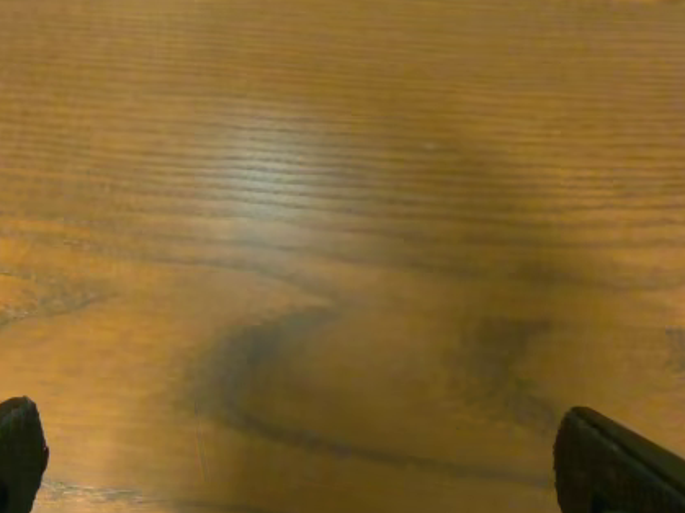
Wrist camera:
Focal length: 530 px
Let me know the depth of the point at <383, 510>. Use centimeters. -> 16.6 cm
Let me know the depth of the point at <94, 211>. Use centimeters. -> 19.3 cm
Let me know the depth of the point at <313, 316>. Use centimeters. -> 18.9 cm
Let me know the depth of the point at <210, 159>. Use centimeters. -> 21.1 cm
